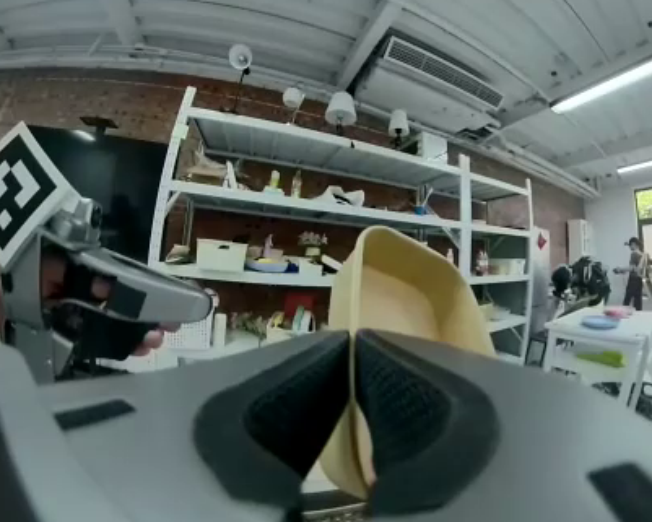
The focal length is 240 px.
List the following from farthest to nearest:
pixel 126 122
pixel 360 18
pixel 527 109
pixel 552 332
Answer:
pixel 527 109, pixel 126 122, pixel 360 18, pixel 552 332

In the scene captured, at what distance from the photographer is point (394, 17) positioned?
1.044m

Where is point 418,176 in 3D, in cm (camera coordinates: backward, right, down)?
(-189.3, 78.6, -70.0)

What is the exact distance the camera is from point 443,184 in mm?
2080

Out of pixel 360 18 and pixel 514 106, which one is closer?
pixel 360 18

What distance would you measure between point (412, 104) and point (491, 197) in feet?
4.374

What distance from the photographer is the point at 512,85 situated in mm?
1623

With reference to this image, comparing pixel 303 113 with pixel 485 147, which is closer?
pixel 303 113

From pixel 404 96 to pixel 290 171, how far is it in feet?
3.989

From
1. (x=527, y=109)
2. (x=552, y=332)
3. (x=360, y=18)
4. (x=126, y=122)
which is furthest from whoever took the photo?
(x=527, y=109)

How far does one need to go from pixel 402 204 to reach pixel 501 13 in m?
1.824

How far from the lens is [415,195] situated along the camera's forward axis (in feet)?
7.429

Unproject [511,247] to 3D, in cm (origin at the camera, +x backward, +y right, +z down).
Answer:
(-219.4, 194.3, -6.2)

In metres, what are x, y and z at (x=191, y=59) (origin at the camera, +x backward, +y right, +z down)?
(-1.485, -1.182, -1.593)

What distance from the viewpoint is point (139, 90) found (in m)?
1.529

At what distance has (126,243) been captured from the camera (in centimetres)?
124.3

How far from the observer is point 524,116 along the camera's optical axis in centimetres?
184.0

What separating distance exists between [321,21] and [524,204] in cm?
340.4

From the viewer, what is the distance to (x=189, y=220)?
1.707 meters

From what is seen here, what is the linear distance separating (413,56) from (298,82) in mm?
998

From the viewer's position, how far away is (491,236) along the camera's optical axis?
2.406 m

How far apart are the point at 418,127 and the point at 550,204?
3115 mm

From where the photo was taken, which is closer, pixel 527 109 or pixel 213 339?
pixel 213 339
